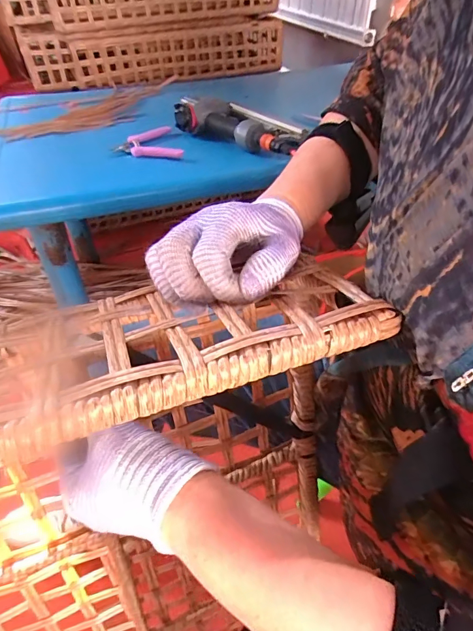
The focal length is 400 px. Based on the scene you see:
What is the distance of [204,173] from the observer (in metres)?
0.68

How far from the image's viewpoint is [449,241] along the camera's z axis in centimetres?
19.6

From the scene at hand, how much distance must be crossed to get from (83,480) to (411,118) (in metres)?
0.30

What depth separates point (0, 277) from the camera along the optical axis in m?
1.30

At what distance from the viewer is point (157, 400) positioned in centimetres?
20.6

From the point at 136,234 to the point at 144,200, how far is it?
2.271ft

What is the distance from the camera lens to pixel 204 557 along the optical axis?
202mm

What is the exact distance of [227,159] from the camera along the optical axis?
71.9cm

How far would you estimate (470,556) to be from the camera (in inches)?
10.50

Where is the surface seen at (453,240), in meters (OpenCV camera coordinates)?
(0.109, -0.038, 0.195)

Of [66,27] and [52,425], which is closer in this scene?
[52,425]

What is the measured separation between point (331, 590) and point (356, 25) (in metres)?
1.74

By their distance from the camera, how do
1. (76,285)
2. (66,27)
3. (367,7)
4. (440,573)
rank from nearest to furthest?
(440,573) → (76,285) → (66,27) → (367,7)

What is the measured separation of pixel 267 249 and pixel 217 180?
45.4 centimetres

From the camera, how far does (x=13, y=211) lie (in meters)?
0.62

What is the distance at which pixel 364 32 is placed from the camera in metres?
1.32

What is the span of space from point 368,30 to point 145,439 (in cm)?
157.3

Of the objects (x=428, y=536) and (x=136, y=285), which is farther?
(x=136, y=285)

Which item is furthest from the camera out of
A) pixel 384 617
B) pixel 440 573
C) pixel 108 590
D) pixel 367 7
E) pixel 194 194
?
pixel 367 7

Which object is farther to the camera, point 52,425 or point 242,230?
point 242,230

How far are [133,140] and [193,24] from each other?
1.882 ft

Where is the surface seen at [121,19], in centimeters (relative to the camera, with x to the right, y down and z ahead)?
(-30.1, -77.7, 104.4)

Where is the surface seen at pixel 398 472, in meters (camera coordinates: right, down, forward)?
(0.110, 0.106, 0.266)
